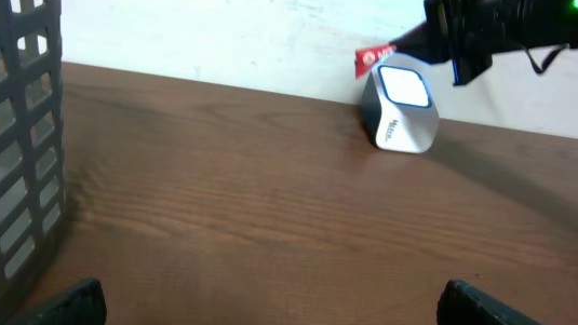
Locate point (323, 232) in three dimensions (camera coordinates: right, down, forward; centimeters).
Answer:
(3.3, 6.9, 34.5)

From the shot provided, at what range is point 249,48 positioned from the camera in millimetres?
566

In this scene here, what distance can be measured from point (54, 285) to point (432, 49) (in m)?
0.410

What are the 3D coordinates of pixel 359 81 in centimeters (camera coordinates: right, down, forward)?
(11.9, -13.8, 61.4)

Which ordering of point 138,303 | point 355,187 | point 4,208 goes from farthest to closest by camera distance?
point 355,187 → point 138,303 → point 4,208

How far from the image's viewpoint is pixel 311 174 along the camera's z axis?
42.5 centimetres

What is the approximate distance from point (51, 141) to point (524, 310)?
1.303 feet

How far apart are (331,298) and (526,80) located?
22.99 inches

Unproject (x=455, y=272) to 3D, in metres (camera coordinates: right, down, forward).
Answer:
(0.158, 0.105, 0.338)

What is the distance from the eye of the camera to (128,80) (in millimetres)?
535

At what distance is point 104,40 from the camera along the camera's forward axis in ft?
1.765

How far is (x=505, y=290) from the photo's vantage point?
331 millimetres

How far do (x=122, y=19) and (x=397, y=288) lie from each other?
526mm

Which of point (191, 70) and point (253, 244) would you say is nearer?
point (253, 244)

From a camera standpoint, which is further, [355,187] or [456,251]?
[355,187]

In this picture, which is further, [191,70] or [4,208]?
[191,70]

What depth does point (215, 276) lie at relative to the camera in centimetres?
27.5

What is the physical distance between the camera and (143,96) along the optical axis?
1.644ft

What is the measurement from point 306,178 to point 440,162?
0.733ft

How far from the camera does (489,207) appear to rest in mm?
446

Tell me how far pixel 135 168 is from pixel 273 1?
0.331m

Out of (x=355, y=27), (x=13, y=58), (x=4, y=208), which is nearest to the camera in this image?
(x=13, y=58)

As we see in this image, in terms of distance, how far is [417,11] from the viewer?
1.838ft
